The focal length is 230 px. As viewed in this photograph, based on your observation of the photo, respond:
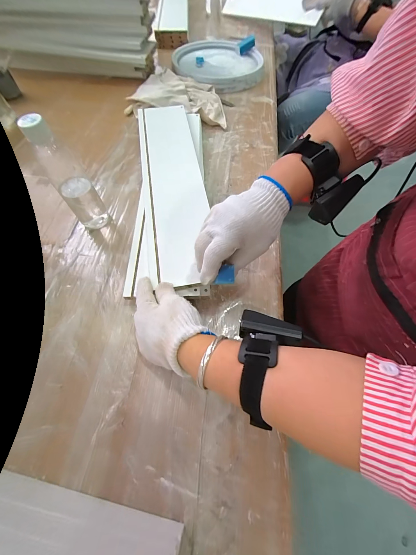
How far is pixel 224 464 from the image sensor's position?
279 mm

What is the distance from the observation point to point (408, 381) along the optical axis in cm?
17.2

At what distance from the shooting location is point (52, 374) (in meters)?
0.324

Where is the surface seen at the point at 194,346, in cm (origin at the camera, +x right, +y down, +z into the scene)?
(-1.4, 7.3, 24.7)

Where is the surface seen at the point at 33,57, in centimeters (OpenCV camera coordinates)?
(-52.0, -65.5, 69.2)

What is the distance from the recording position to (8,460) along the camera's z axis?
27.8 cm

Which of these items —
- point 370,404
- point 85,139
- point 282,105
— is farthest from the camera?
point 282,105

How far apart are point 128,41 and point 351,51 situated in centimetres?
81.3

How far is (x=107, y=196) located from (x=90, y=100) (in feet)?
1.272

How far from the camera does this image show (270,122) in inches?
25.05

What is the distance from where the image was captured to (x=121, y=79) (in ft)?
2.352

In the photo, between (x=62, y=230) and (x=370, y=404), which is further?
(x=62, y=230)

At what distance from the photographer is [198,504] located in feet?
0.862

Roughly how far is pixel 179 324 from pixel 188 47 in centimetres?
94.7

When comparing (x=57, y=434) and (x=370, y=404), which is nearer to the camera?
(x=370, y=404)

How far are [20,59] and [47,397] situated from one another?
97.2 centimetres

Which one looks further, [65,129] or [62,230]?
[65,129]

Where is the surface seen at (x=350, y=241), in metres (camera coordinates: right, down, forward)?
(0.308, -0.078, 0.503)

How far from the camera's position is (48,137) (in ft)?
1.025

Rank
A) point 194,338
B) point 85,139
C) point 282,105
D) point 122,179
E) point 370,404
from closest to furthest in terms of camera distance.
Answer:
point 370,404 < point 194,338 < point 122,179 < point 85,139 < point 282,105

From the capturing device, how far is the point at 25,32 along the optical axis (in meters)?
0.617

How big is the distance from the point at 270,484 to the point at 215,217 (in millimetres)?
323

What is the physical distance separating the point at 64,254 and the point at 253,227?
0.346 metres
